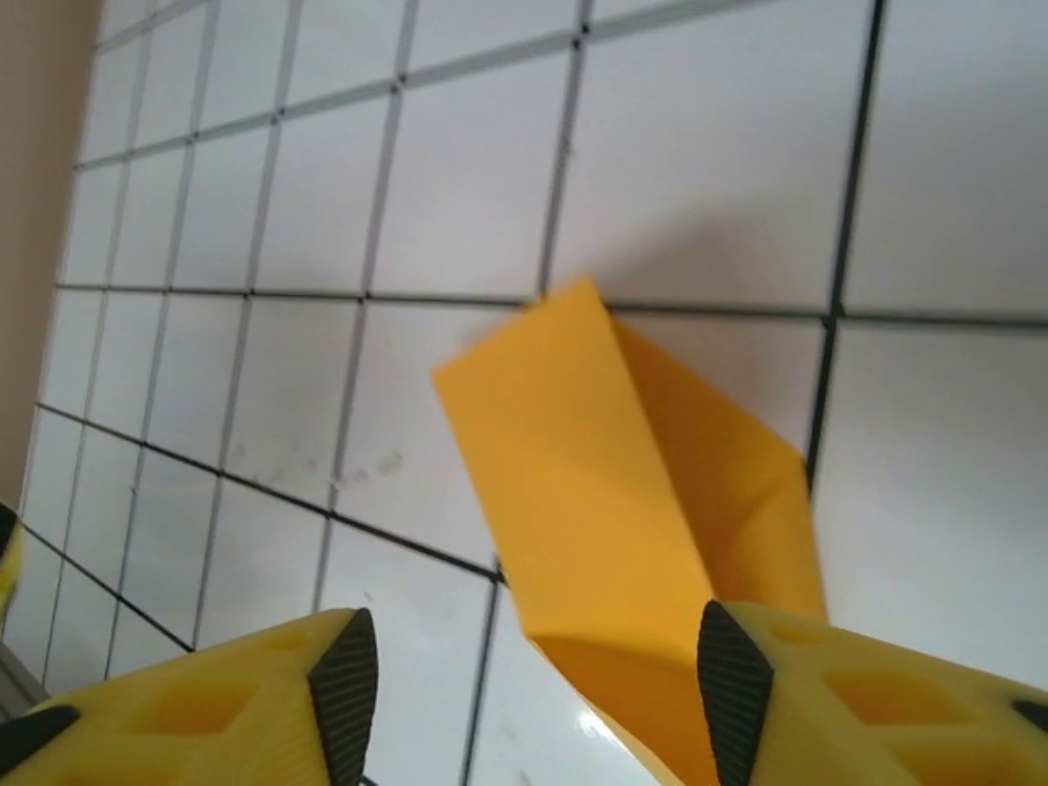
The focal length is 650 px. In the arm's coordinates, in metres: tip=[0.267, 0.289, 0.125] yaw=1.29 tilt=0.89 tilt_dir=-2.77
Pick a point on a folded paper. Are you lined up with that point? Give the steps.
Folded paper: pixel (590, 475)
Going straight down, the gripper lands at: (771, 583)
Error right in the picture: about -0.037 m
Error up in the picture: about 0.031 m
Picture right, in the arm's axes = (cos(yaw), sin(yaw)) = (cos(1.29), sin(1.29)) = (0.277, 0.961)
Picture up, in the arm's axes = (-sin(yaw), cos(yaw)) = (-0.961, 0.277)
Move = error right * picture right + error up * picture up = -0.037 * (0.277, 0.961) + 0.031 * (-0.961, 0.277) = (-0.040, -0.027) m
Target = tip + move = (0.267, 0.289) + (-0.040, -0.027) = (0.227, 0.262) m
Distance to move = sqrt((-0.040)^2 + (-0.027)^2) = 0.048 m
Lined up (within 0.02 m)? 0.048 >= 0.02, so no
